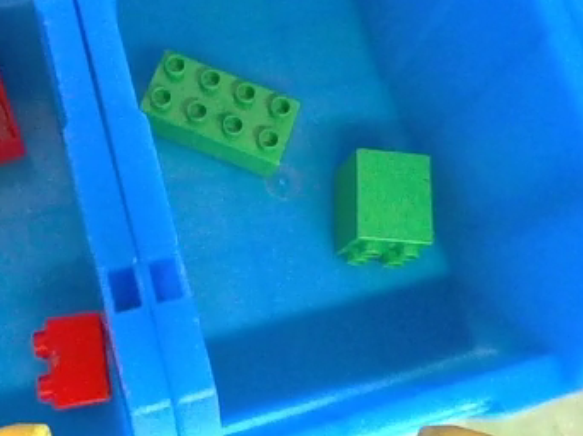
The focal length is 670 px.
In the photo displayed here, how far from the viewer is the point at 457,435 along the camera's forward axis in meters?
0.087

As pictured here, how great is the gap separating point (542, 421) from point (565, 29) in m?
0.173

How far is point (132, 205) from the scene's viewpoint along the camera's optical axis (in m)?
0.173

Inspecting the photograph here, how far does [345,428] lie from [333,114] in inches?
5.82

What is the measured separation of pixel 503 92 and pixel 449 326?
0.351ft

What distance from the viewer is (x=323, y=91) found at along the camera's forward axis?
1.044 feet

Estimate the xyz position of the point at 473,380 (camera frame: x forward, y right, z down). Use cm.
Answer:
(24.3, 6.3, 5.7)

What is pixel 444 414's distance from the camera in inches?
9.42

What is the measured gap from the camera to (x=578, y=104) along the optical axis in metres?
0.214

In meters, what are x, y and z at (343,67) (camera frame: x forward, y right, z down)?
(0.324, 0.024, -0.072)

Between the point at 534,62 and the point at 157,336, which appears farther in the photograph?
the point at 534,62

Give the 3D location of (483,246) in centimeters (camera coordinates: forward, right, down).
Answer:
(28.4, 7.8, 1.1)

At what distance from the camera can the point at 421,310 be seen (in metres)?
0.301

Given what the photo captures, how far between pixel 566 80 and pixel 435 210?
10.6 centimetres

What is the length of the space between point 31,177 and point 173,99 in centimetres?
6.9

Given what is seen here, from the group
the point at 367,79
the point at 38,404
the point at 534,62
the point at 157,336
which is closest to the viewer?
the point at 157,336

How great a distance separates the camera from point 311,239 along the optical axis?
0.298 m

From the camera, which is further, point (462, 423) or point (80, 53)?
point (462, 423)

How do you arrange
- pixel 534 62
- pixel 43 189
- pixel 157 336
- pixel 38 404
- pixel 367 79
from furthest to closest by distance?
1. pixel 367 79
2. pixel 43 189
3. pixel 38 404
4. pixel 534 62
5. pixel 157 336

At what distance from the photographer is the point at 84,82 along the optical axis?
7.02 inches

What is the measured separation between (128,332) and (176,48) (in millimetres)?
177

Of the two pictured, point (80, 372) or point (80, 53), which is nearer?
point (80, 53)

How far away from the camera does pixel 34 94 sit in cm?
28.5
